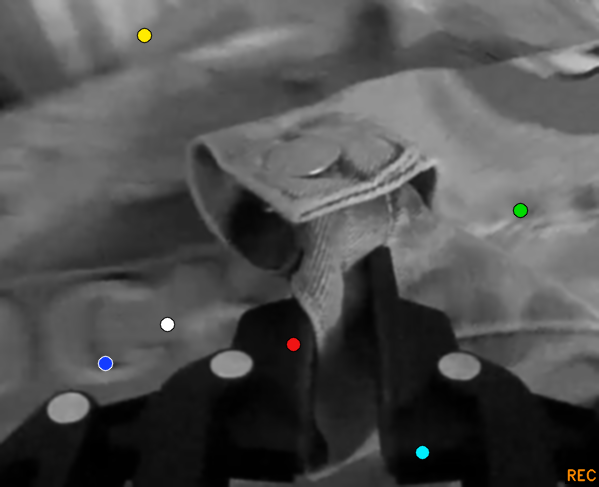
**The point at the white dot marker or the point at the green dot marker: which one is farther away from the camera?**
point at the white dot marker

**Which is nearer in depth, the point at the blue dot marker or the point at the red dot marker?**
point at the red dot marker

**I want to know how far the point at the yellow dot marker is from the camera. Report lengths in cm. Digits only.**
77.5

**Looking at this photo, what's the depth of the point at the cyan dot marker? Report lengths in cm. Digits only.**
6.9

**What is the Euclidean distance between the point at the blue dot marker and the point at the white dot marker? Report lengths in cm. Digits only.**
2.9

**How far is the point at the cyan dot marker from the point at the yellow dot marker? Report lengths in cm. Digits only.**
83.4

